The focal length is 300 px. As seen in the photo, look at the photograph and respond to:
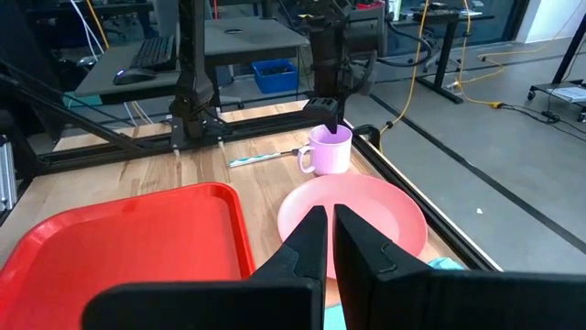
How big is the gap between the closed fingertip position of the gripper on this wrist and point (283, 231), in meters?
0.398

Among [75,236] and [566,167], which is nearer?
[75,236]

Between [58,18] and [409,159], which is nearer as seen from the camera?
[409,159]

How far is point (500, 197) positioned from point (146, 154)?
195.8 centimetres

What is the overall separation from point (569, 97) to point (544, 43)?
2782mm

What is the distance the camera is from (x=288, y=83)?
10.612 feet

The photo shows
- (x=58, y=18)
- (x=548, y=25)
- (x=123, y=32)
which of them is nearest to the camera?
(x=58, y=18)

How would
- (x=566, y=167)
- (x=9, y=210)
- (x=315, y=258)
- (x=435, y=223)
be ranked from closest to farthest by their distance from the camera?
1. (x=315, y=258)
2. (x=435, y=223)
3. (x=9, y=210)
4. (x=566, y=167)

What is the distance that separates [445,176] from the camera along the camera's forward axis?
200.3cm

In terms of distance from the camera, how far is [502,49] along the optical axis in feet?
14.462

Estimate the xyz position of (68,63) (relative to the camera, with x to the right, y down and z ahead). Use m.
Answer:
(-2.378, -1.056, 3.030)

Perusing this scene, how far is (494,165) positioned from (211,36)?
202.5cm

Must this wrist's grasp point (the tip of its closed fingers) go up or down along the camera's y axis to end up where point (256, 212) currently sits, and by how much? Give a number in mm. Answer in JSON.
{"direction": "down", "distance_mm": 67}

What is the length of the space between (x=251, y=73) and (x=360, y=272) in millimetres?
3807

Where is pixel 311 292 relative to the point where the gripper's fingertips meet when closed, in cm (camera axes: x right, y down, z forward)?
(-0.9, -0.4, -7.5)

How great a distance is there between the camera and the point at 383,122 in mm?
2684

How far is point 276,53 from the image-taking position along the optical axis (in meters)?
1.037

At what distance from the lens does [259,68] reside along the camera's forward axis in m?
3.325

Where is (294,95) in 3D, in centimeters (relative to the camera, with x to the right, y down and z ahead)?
(-4.5, -75.5, 319.6)

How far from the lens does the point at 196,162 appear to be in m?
0.690

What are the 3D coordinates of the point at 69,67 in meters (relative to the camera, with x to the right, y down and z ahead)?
(-2.383, -1.024, 3.049)

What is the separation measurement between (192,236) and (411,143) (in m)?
2.179

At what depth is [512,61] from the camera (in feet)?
12.999

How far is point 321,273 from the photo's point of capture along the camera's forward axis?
0.063m

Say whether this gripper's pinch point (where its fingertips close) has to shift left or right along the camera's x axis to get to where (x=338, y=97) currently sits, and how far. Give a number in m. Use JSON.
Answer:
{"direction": "right", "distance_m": 0.063}

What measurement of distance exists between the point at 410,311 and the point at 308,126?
0.784m
